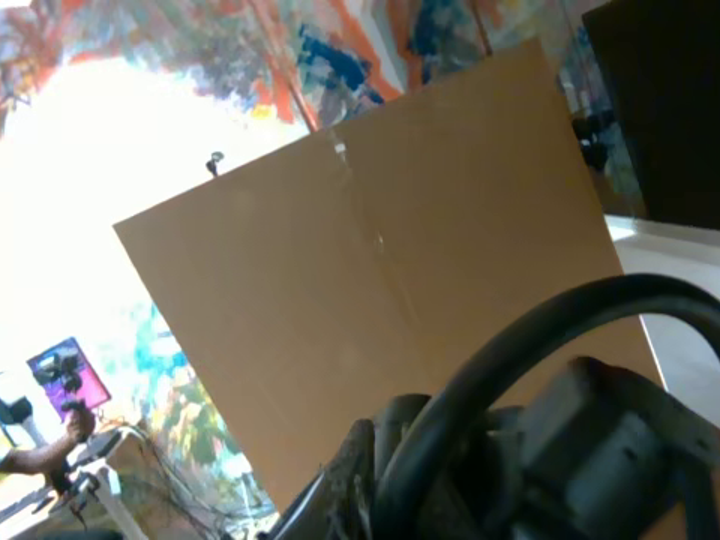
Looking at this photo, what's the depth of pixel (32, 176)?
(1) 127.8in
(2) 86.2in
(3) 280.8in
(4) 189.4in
(2) 86.2in
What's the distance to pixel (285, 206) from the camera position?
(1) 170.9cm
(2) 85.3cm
(2) 85.3cm
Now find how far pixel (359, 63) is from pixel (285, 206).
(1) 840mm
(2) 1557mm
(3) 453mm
(2) 1557mm
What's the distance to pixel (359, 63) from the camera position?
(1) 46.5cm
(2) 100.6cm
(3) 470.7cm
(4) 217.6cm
(4) 217.6cm
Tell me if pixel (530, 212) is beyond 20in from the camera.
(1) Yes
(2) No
(1) Yes
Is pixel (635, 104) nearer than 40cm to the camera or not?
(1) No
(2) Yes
(1) No
